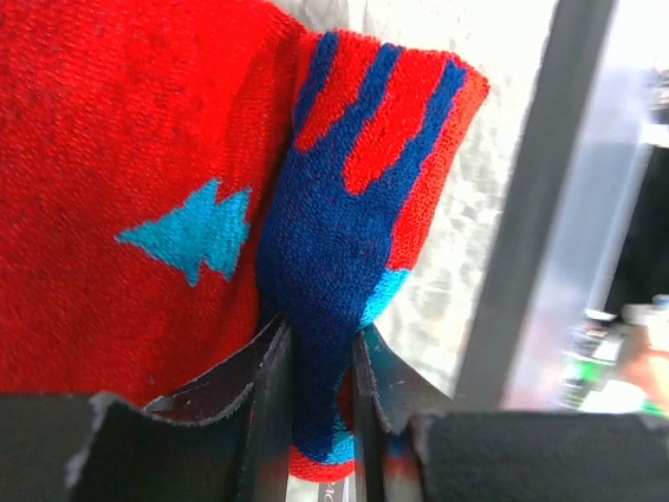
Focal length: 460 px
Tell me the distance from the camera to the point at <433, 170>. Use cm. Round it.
12
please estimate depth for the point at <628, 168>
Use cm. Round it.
63
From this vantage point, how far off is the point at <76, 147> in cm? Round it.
9
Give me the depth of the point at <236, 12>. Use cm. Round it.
11
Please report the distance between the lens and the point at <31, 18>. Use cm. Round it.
8
